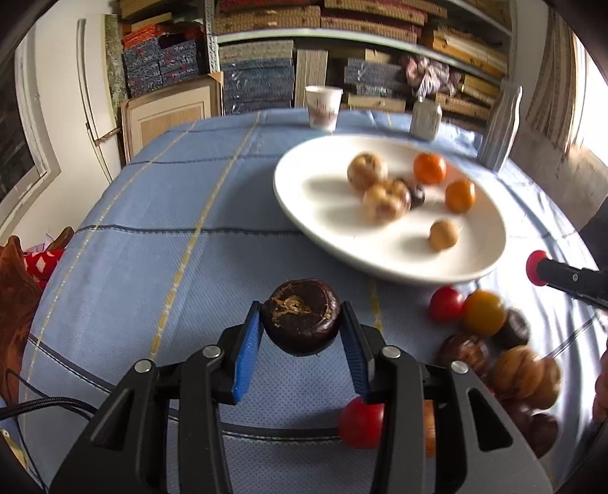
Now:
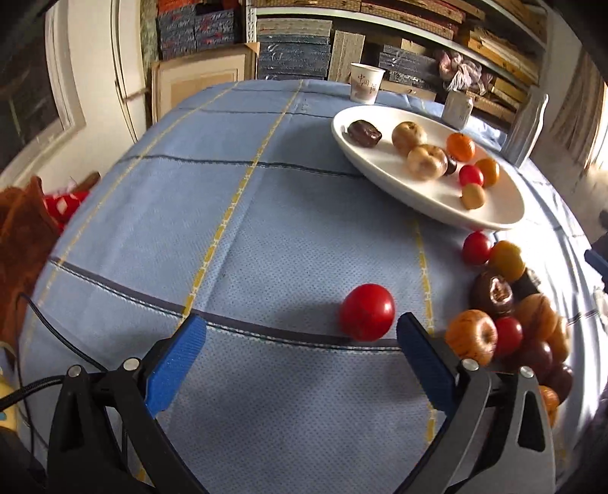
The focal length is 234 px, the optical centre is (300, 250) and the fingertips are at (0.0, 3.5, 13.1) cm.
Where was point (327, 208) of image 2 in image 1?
[269, 282]
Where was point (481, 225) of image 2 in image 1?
[447, 282]
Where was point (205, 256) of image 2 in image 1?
[152, 347]
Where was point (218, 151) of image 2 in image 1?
[164, 217]
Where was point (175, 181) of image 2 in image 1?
[124, 257]
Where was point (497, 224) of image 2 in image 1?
[470, 276]
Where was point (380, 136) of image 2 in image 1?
[332, 177]
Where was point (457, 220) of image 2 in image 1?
[418, 283]
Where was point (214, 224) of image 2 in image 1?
[158, 310]
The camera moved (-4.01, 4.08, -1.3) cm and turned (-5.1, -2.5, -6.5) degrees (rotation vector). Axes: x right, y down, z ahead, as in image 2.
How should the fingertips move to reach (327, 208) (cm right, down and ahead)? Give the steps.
In image 1: (269, 282)
Lens distortion: small
Without the rotation = (269, 282) rotated by (5.1, 2.5, 6.5) degrees = (277, 258)
Shift in x = 277 - 327 = -50 px
Pixels from centre = 277 - 300 = -23 px
Depth = (focal length × move right - pixels from centre × move ahead) / shift = (234 × (-4.01) - (-23) × (-1.3)) / (-50) = (-938.34 - 29.9) / (-50) = -968.24 / (-50) = 19.4 cm
Right of the camera = (x - centre x) × depth / focal length = (327 - 300) × 19.4 / 234 = 2.2 cm
Down from the camera = (y - centre y) × depth / focal length = (208 - 250) × 19.4 / 234 = -3.5 cm
From the fingertips = (right, down, depth) - fingertips = (2.2, -3.5, 19.4) - (0.0, 3.5, 13.1) = (2.2, -7.0, 6.3) cm
Would the fingertips close on that exact spot? no
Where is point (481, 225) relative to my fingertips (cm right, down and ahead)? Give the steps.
In image 1: (447, 282)
Lens distortion: too large to triangulate
Depth by eye ≈ 14.2 cm
Right of the camera ≈ 14.2 cm
Down from the camera ≈ -2.0 cm
From the fingertips = (right, down, depth) - fingertips = (14.2, -2.0, 14.2) - (0.0, 3.5, 13.1) = (14.2, -5.5, 1.1) cm
Would the fingertips close on that exact spot? no
